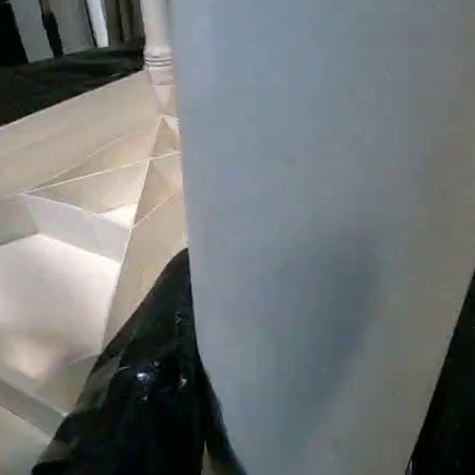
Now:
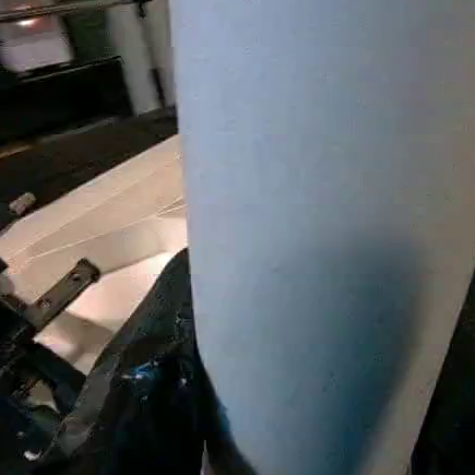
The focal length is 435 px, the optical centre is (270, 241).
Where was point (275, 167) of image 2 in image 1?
moved
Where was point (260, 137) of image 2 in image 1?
moved
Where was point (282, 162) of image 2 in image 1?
moved
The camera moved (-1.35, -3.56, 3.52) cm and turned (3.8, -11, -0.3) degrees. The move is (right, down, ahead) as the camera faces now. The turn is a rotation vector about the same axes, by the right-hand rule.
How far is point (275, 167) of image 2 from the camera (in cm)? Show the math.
Match in image 1: it moved, so can't triangulate
Depth ≈ 4.7 cm
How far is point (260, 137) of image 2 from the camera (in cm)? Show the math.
Match in image 1: it moved, so can't triangulate
Depth ≈ 4.6 cm
